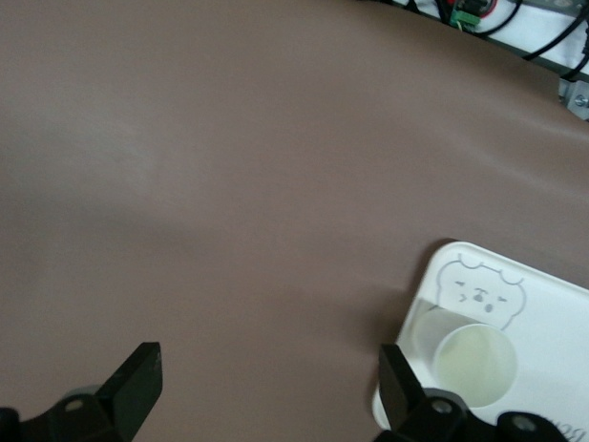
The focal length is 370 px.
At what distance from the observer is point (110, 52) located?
37.8 centimetres

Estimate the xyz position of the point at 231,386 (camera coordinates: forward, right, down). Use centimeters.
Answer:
(39.8, -6.8, 17.9)

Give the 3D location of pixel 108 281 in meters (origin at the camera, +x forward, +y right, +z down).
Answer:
(0.389, -0.197, 0.064)

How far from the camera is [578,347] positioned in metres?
0.41

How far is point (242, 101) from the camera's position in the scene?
38.4 centimetres

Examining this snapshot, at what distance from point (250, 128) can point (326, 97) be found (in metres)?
0.09

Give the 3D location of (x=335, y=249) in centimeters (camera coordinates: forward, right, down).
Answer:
(39.5, 4.4, 3.1)

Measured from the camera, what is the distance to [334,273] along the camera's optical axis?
0.40 meters

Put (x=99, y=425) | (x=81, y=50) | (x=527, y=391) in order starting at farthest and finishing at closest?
(x=527, y=391), (x=81, y=50), (x=99, y=425)

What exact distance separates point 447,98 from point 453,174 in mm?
80

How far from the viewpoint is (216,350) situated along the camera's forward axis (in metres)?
0.40

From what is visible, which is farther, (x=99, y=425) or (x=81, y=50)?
(x=81, y=50)

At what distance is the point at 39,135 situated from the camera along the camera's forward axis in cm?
37.9

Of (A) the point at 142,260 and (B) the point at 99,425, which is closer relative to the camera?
(B) the point at 99,425

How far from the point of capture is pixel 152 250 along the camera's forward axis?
389 millimetres

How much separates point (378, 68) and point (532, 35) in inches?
6.50

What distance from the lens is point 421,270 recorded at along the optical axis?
1.308 feet

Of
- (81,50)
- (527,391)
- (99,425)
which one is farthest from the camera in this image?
(527,391)

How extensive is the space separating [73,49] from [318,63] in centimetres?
25.1

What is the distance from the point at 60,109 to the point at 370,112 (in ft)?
1.06

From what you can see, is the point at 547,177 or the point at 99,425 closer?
the point at 99,425

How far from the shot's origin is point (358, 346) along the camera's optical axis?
0.40m

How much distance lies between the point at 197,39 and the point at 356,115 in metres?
0.18
